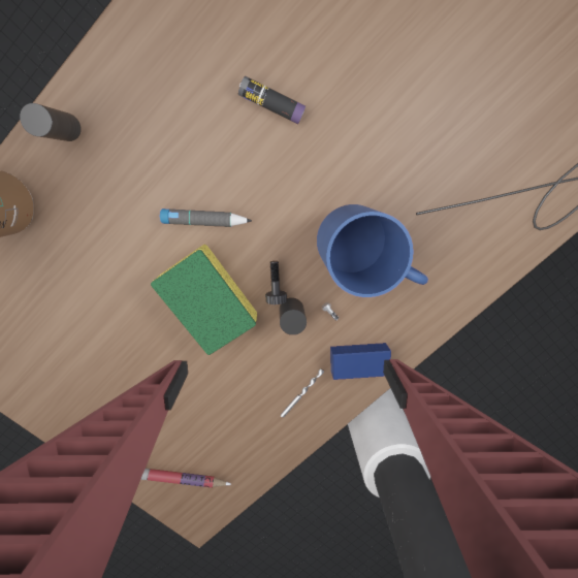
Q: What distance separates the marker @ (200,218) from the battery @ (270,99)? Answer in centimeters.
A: 13.5 centimetres or so.
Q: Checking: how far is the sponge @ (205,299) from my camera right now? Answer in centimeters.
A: That's 40.4 centimetres.
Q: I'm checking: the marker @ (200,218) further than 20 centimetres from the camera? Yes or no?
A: yes
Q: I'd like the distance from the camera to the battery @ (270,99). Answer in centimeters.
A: That's 36.8 centimetres.
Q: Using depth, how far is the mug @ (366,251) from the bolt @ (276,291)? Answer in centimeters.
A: Best guess: 11.1 centimetres.
